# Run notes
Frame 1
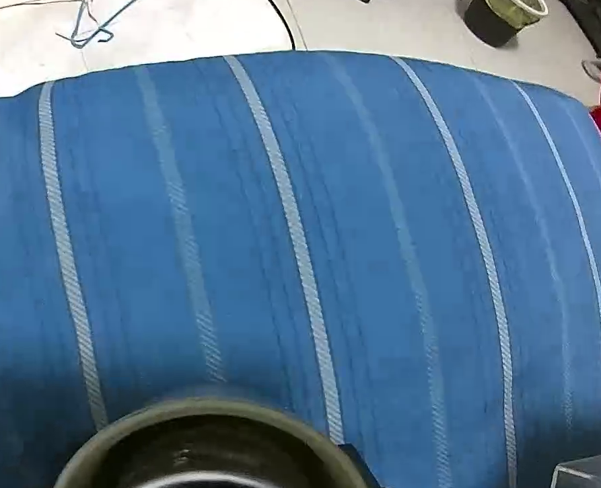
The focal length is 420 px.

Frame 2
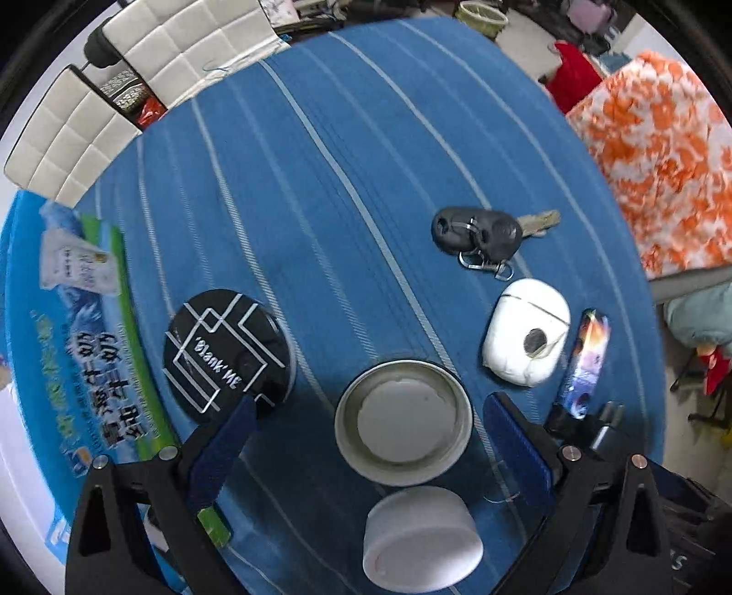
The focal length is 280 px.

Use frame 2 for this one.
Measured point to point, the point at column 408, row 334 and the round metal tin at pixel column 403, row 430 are 4.9 centimetres apart.
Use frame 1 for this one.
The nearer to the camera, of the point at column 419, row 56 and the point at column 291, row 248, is the point at column 291, row 248.
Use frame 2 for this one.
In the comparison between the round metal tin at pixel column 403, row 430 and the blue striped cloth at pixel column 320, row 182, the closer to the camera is the round metal tin.
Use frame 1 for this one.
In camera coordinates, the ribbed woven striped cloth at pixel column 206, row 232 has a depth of 12.3 centimetres.
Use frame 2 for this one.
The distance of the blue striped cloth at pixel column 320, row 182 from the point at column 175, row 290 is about 11.5 centimetres.
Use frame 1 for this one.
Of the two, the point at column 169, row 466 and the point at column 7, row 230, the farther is the point at column 7, row 230.
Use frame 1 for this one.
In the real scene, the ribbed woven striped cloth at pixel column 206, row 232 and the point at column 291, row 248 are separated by 2.6 centimetres, point to point.
